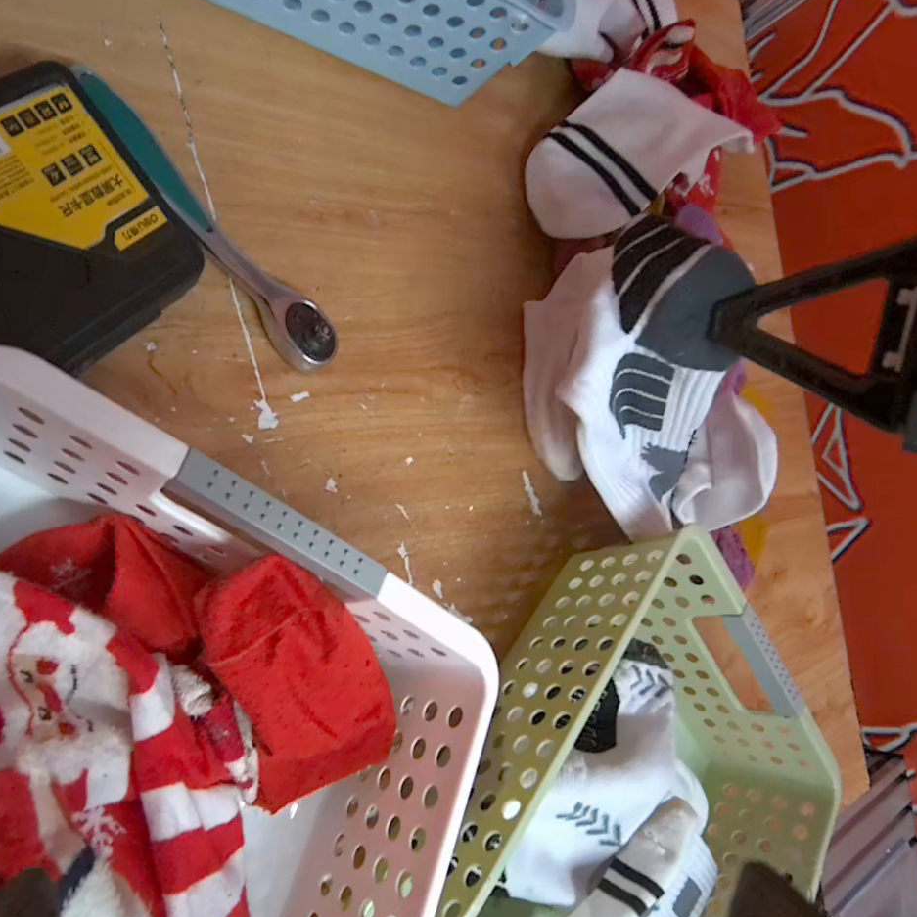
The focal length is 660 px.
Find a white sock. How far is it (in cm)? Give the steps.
Pixel: (604, 162)
Edge pixels: (528, 202), (695, 103)
Size in the image = sqrt((695 - 528)^2 + (202 - 103)^2) = 194 px
Real size: about 11.8 cm
Depth = focal length * real size / size in the image = 660 * 11.8 / 194 = 40.1 cm
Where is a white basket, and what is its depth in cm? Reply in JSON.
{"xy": [3, 456], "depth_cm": 22.8}
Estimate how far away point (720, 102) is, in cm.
48.5
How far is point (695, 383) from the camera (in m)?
0.350
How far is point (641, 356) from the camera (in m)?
0.341
